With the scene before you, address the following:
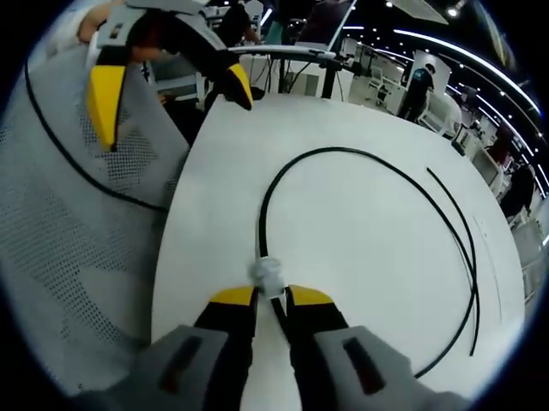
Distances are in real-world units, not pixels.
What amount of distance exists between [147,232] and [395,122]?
2.223 feet

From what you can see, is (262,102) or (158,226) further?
(262,102)

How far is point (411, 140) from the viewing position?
0.375 meters

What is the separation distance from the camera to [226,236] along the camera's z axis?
0.161 metres

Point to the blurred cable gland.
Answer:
(268, 272)

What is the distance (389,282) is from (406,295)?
0.091 feet

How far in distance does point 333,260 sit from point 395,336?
10.2cm

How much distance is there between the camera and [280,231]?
0.170m

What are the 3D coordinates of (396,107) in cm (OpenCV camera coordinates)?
(269.5, -219.1, 285.3)

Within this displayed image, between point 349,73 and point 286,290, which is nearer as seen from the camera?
point 286,290

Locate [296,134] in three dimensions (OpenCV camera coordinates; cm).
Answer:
(3.8, -12.2, 28.8)

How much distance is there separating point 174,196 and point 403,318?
0.276 m

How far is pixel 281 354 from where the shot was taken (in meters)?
0.101

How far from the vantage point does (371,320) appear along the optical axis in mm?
118

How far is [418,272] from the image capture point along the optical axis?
0.146 meters

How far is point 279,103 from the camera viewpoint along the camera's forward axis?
38.6 cm

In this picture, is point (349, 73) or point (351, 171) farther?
point (349, 73)

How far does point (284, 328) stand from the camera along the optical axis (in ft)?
0.378
